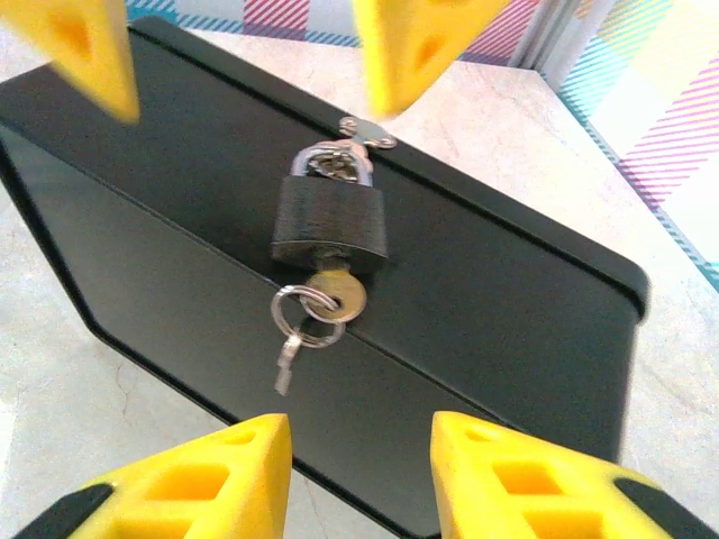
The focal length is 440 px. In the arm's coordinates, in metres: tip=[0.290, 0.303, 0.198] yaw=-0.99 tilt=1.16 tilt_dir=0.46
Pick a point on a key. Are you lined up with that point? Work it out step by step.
Key: pixel (337, 295)
Where the gripper would land, going straight down: (345, 456)
Gap right in the image ≈ -0.004 m
Gap up in the image ≈ 0.039 m
Image right, in the arm's axes = (cos(yaw), sin(yaw)) = (cos(-0.99), sin(-0.99)) = (0.549, -0.836)
Image up, in the arm's axes = (-sin(yaw), cos(yaw)) = (0.836, 0.549)
Move = gap right * image right + gap up * image up = -0.004 * (0.549, -0.836) + 0.039 * (0.836, 0.549) = (0.030, 0.025) m
Goal = tip + move = (0.290, 0.303) + (0.030, 0.025) = (0.320, 0.328) m
Distance to move = sqrt(0.030^2 + 0.025^2) = 0.039 m
Lined up (within 0.02 m)? 0.039 >= 0.02, so no
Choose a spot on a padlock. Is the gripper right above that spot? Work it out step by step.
Padlock: pixel (329, 231)
Where the gripper would land, going straight down: (345, 456)
Gap right in the image ≈ -0.008 m
Gap up in the image ≈ 0.055 m
Image right, in the arm's axes = (cos(yaw), sin(yaw)) = (cos(-0.99), sin(-0.99)) = (0.549, -0.836)
Image up, in the arm's axes = (-sin(yaw), cos(yaw)) = (0.836, 0.549)
Move = gap right * image right + gap up * image up = -0.008 * (0.549, -0.836) + 0.055 * (0.836, 0.549) = (0.042, 0.037) m
Goal = tip + move = (0.290, 0.303) + (0.042, 0.037) = (0.332, 0.340) m
Distance to move = sqrt(0.042^2 + 0.037^2) = 0.056 m
Lined up (within 0.02 m)? 0.056 >= 0.02, so no
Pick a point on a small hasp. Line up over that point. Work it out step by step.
Small hasp: pixel (362, 135)
Where the gripper would land, going straight down: (345, 456)
Gap right in the image ≈ 0.003 m
Gap up in the image ≈ 0.114 m
Image right, in the arm's axes = (cos(yaw), sin(yaw)) = (cos(-0.99), sin(-0.99)) = (0.549, -0.836)
Image up, in the arm's axes = (-sin(yaw), cos(yaw)) = (0.836, 0.549)
Move = gap right * image right + gap up * image up = 0.003 * (0.549, -0.836) + 0.114 * (0.836, 0.549) = (0.097, 0.060) m
Goal = tip + move = (0.290, 0.303) + (0.097, 0.060) = (0.387, 0.363) m
Distance to move = sqrt(0.097^2 + 0.060^2) = 0.114 m
Lined up before moving (within 0.02 m)? 0.114 >= 0.02, so no
